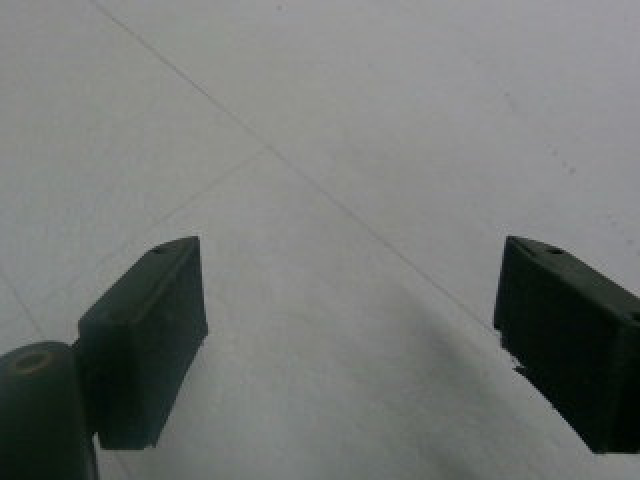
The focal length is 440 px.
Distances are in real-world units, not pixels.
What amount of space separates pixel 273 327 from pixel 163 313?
5.4 cm

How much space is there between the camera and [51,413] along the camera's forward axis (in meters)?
0.05

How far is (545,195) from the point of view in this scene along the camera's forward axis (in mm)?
152

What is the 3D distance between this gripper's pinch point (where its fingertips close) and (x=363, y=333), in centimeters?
2.5

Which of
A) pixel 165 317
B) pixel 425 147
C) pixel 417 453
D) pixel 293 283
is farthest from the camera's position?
pixel 425 147

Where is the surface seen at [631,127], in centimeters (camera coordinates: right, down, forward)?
(12.1, -4.4, 17.0)

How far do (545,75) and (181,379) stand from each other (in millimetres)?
185

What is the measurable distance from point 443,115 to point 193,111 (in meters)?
0.10

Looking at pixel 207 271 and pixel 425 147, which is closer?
pixel 207 271

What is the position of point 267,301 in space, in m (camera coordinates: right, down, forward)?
(-0.016, 0.018, 0.130)

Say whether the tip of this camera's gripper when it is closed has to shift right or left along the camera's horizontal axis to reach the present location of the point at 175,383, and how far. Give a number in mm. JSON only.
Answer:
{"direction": "left", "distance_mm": 34}

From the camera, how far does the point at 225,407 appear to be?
0.11 metres

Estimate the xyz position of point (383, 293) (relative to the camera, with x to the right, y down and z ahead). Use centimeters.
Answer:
(1.9, 1.6, 13.2)

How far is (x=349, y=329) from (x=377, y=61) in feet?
0.39

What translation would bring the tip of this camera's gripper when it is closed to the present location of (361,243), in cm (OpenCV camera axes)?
(0.7, -0.5, 2.8)

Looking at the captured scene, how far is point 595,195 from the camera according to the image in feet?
0.50

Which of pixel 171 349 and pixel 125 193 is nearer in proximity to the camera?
pixel 171 349

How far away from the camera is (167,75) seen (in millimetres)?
179

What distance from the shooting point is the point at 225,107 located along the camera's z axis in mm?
170

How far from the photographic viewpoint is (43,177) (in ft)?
0.49

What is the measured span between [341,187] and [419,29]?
0.10 meters

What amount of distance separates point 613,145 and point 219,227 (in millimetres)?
149

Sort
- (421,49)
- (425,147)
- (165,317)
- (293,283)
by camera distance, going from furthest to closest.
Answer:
(421,49) > (425,147) > (293,283) > (165,317)

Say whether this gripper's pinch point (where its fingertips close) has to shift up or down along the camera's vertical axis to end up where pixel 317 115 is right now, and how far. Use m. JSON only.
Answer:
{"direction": "up", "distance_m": 0.055}

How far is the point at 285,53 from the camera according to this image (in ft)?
0.61

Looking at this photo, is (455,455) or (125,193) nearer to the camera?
(455,455)

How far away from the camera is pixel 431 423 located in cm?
11.4
